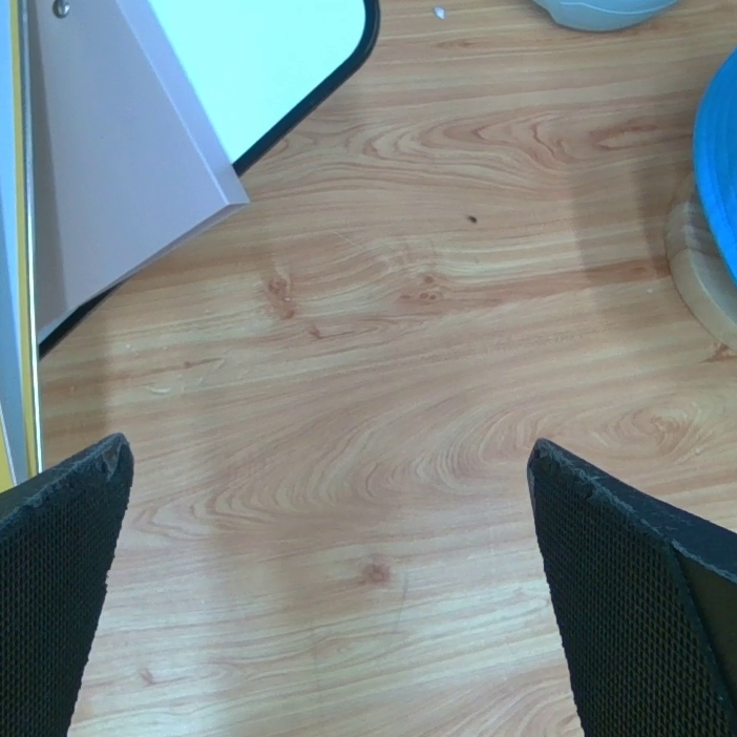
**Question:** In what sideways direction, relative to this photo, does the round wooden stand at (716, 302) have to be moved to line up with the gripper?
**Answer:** Left

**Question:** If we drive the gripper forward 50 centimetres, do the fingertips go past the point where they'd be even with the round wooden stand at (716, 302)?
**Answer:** Yes

